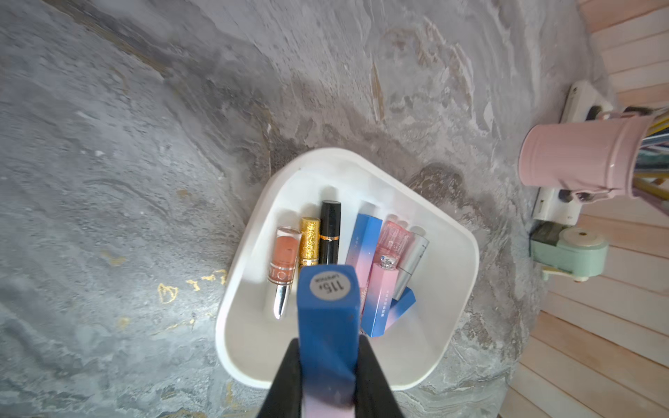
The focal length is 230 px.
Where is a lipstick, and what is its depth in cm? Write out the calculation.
Position in the image: (286, 244)
Edges: (273, 316), (290, 227)
Span in pixels = sqrt((290 - 273)^2 + (316 - 227)^2) = 91 px
Real span: about 7.5 cm
Depth = focal length * real span / span in pixels = 230 * 7.5 / 91 = 19.0 cm
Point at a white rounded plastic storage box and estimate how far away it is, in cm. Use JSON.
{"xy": [328, 173], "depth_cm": 21.2}
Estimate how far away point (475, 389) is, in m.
0.456
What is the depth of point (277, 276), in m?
0.198
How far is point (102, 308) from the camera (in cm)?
16.5
